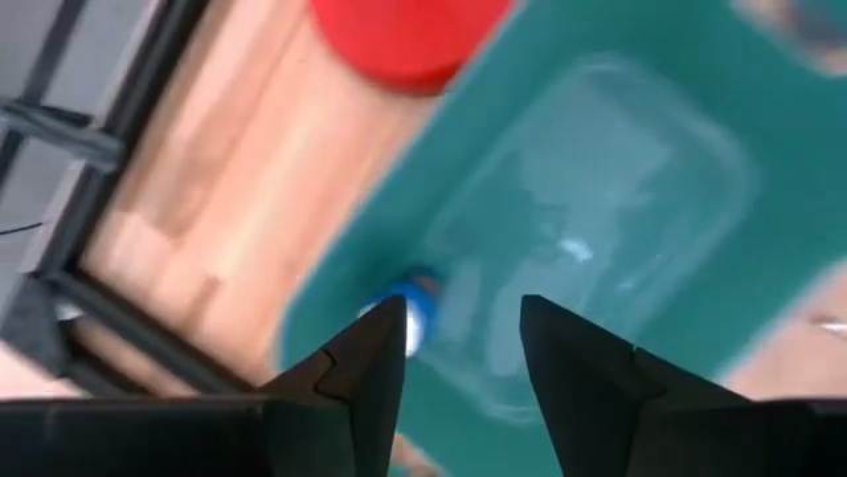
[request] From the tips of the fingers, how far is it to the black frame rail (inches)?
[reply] 13.8 inches
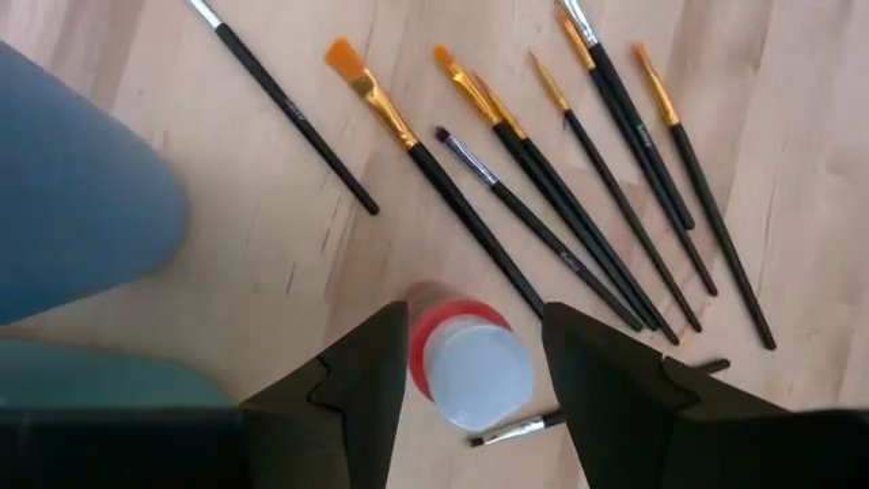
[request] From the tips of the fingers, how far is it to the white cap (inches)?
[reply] 0.3 inches
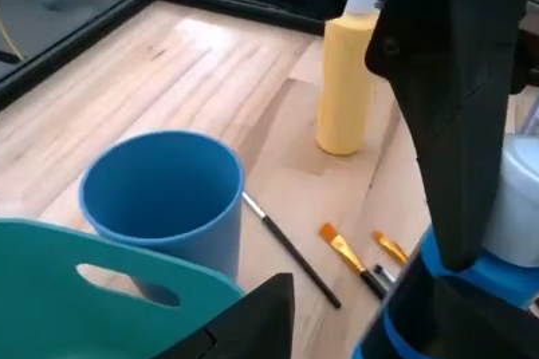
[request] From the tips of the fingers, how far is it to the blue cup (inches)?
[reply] 8.1 inches
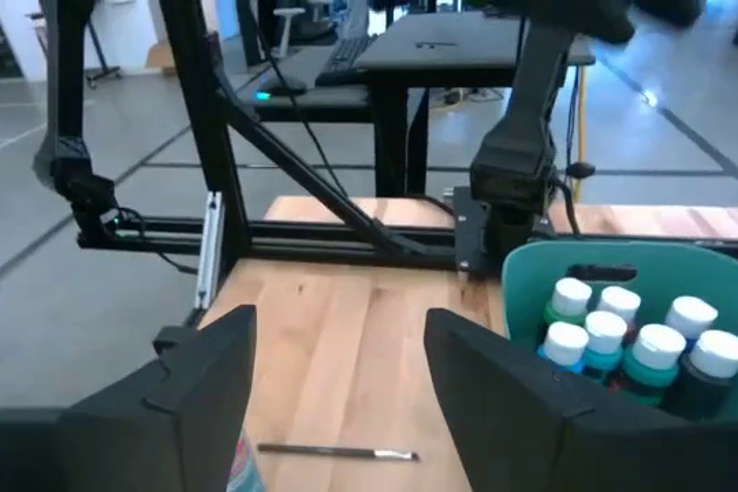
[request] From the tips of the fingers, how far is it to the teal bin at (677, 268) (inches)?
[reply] 16.0 inches
